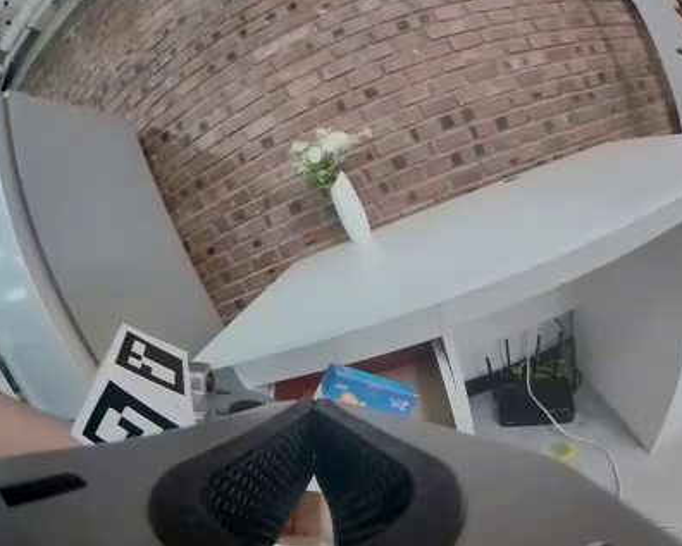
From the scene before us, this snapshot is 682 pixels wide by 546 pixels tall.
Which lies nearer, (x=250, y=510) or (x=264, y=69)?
(x=250, y=510)

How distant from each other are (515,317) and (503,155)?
1.668 ft

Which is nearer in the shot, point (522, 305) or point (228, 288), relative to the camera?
point (522, 305)

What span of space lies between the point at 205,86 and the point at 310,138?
1.412ft

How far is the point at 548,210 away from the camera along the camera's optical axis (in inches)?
13.35

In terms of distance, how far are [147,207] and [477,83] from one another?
1.116m

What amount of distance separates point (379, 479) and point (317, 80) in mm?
922

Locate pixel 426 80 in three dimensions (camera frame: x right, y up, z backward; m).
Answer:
(0.268, 0.586, -0.683)

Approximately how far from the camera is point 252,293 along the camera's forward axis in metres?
0.922

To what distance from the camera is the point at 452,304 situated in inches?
9.47

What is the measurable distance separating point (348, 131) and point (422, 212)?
33.3cm

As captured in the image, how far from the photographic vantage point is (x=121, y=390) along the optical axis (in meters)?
0.115

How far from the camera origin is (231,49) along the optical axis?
68.0cm

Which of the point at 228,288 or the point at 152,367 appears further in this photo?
the point at 228,288

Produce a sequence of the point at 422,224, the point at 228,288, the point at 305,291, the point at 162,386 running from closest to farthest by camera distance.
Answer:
the point at 162,386, the point at 305,291, the point at 422,224, the point at 228,288

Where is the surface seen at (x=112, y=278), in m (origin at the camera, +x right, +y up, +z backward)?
(-0.568, -0.010, -0.516)

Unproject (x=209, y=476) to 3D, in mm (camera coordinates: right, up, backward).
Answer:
(-29, -46, -45)

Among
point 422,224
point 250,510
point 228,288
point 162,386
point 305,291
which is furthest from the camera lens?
point 228,288

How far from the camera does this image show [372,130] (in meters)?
0.741

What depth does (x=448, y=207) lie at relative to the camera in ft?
2.234

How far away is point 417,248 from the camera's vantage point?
1.442 feet

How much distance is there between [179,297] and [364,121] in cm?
79.3

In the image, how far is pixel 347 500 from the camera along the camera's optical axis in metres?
0.072
